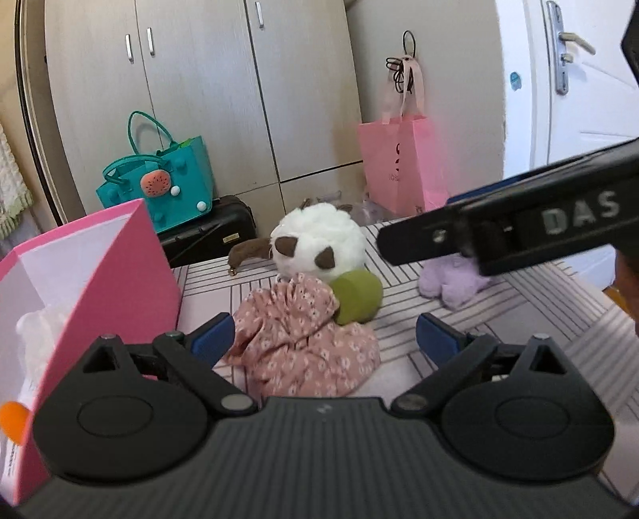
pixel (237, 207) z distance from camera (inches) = 33.2
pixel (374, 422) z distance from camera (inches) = 2.1
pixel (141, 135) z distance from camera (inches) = 30.2
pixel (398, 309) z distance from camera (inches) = 9.4
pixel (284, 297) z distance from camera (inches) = 7.8
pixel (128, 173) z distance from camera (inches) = 25.3
